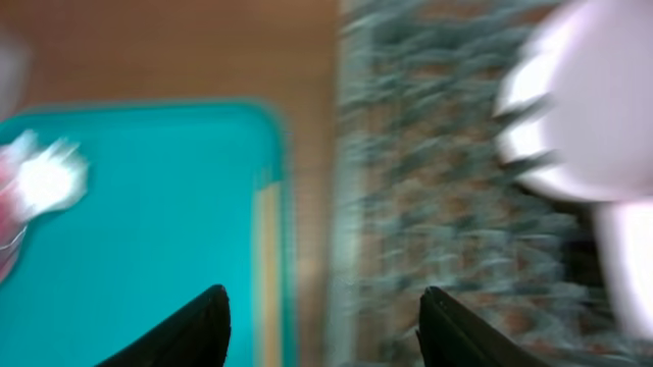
how much deeper in the frame is point (294, 65) than point (275, 341)
A rough figure will do.
Estimated 0.09 m.
how much deeper in the frame is point (150, 111) than point (429, 329)
A rough figure will do.
Estimated 0.27 m.
how much deeper in the frame is point (375, 47) than point (304, 330)
A rough figure will do.
Estimated 0.05 m.
Let me know the depth of point (347, 116). A rough figure will do.
About 0.37 m.
